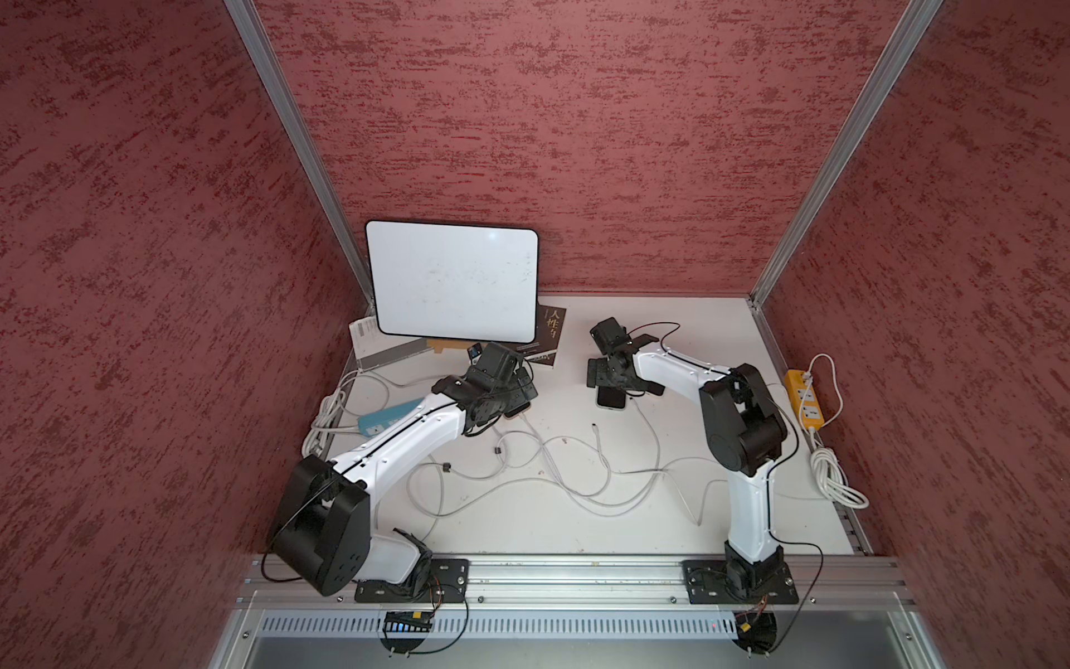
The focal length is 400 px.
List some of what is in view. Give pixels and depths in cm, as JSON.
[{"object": "white board black frame", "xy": [429, 280], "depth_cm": 100.7}, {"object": "yellow power strip", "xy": [804, 398], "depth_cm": 95.7}, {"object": "aluminium base rail", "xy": [621, 585], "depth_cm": 76.5}, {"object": "grey flat box", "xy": [374, 350], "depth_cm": 109.1}]
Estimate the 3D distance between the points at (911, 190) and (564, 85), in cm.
68.9
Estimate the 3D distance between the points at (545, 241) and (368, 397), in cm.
61.6
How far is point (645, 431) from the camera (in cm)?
95.9
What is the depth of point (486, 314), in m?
1.021
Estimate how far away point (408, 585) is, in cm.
64.7
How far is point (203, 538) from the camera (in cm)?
66.0
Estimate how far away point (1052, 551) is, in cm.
54.0
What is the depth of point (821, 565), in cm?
71.1
